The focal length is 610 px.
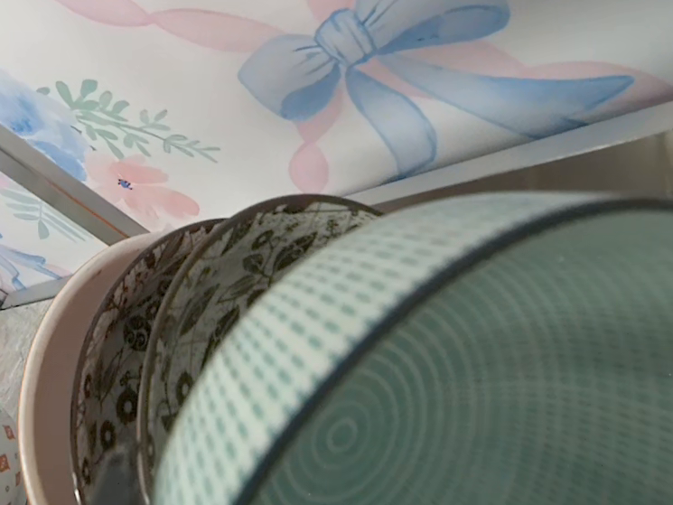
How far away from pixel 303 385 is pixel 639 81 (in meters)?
0.272

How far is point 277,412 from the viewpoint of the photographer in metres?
0.066

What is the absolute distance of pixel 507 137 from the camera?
33.5 cm

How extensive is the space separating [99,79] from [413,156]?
20.1cm

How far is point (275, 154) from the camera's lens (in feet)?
1.282

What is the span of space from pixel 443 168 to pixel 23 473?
25.8cm

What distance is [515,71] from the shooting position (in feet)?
0.986

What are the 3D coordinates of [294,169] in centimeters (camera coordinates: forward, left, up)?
(39.8, 2.9, 5.0)

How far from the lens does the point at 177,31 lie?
0.320 meters

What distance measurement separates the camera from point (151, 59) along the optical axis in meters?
0.343

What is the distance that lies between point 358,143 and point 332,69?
2.09 inches

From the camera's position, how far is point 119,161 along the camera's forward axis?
0.443 m

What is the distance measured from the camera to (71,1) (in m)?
0.316

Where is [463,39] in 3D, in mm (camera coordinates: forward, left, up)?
(292, -56, 92)

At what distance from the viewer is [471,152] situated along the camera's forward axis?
1.148 ft

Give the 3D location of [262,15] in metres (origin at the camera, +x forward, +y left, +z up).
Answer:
(0.301, 0.037, 0.113)

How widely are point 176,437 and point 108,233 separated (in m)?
0.212

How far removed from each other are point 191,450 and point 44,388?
0.131 metres
